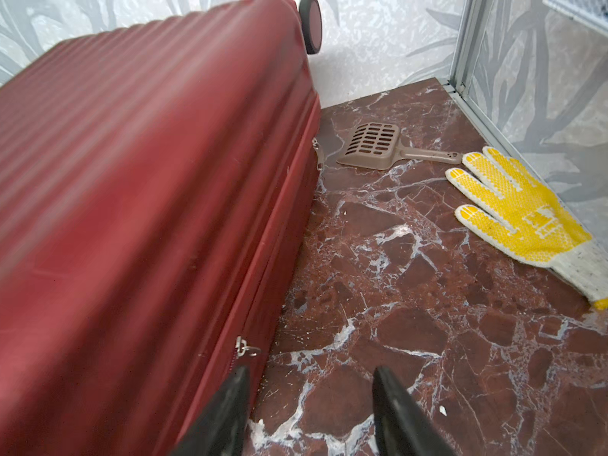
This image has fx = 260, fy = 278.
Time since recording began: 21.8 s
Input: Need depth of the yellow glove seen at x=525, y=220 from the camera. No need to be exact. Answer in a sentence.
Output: Looking through the camera, the yellow glove seen at x=525, y=220 is about 0.32 m away.
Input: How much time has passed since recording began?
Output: 21.8 s have passed since recording began.
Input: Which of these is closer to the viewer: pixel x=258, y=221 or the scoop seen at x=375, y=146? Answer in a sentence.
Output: Comparing pixel x=258, y=221 and the scoop seen at x=375, y=146, the smaller distance from the camera belongs to pixel x=258, y=221.
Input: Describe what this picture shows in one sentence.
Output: A red ribbed suitcase lies on a brown marbled surface beside a slotted scoop and a yellow and white glove, with two dark gripper fingers at the bottom edge.
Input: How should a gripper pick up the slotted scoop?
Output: Grip it by its narrow handle and lift it gently.
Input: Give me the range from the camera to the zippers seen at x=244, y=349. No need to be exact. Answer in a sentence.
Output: The zippers seen at x=244, y=349 have a depth from the camera of 0.20 m.
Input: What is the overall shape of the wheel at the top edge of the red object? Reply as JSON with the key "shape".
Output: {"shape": "round"}
